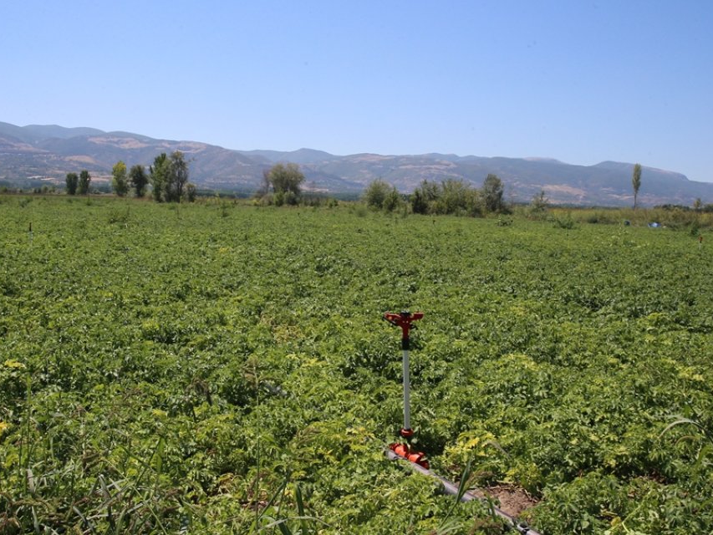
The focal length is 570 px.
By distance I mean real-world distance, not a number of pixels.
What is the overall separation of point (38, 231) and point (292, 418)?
26455mm

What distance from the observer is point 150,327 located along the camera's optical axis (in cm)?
1075

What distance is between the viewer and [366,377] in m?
9.10

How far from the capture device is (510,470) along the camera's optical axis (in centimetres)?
644

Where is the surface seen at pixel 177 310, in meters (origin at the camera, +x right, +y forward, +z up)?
(-4.05, 12.53, -0.98)

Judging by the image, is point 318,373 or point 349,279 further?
point 349,279

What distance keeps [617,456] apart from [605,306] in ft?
33.4

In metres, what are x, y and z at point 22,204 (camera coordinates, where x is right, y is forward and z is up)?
(-33.19, 53.21, 6.28)

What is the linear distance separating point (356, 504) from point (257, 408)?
7.95 ft

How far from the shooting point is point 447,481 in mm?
6235

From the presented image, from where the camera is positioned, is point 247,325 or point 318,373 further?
point 247,325

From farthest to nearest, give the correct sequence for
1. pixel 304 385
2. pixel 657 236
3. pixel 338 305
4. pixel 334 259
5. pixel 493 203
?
1. pixel 493 203
2. pixel 657 236
3. pixel 334 259
4. pixel 338 305
5. pixel 304 385

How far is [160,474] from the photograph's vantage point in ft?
17.6

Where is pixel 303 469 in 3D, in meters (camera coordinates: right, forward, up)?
(-0.56, 5.95, -2.11)

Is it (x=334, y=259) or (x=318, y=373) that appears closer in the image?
(x=318, y=373)

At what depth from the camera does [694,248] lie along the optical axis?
3292 cm

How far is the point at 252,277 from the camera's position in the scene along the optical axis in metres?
17.5

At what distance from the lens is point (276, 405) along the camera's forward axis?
7526 mm

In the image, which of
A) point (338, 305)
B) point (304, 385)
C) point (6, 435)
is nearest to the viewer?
point (6, 435)

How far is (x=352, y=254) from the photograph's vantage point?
24.1 m

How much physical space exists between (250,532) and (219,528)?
843 mm

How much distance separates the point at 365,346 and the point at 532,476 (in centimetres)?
440

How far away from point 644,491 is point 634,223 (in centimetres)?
6155
